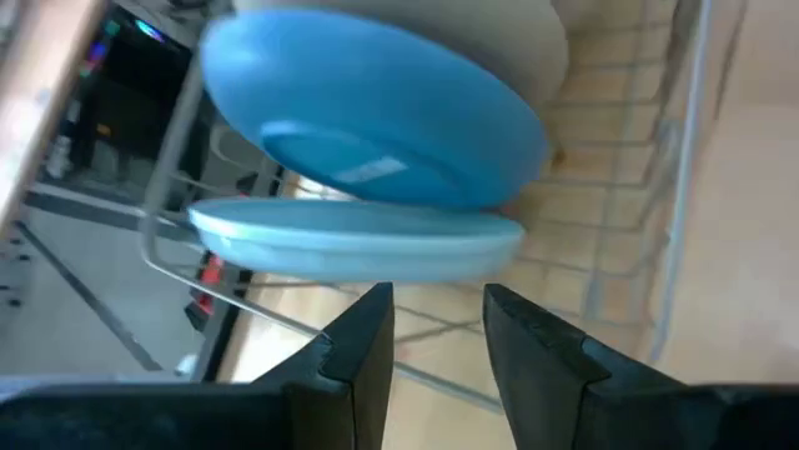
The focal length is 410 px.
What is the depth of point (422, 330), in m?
0.305
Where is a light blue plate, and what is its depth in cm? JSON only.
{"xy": [328, 241], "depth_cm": 15.2}
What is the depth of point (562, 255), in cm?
26.4
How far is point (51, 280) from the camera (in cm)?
294.2
